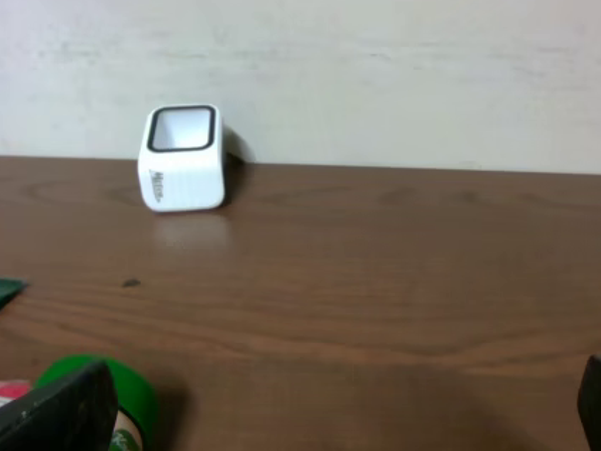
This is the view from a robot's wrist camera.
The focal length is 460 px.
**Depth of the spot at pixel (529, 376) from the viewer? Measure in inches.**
I'd say 11.6in.

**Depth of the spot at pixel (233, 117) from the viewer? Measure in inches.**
I'd say 24.0in.

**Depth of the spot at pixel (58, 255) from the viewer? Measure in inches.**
I'd say 18.1in.

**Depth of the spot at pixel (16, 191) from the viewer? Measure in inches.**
I'd say 23.4in.

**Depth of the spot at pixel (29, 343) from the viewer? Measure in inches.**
I'd say 14.0in.

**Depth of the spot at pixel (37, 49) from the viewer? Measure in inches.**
I'd say 24.1in.

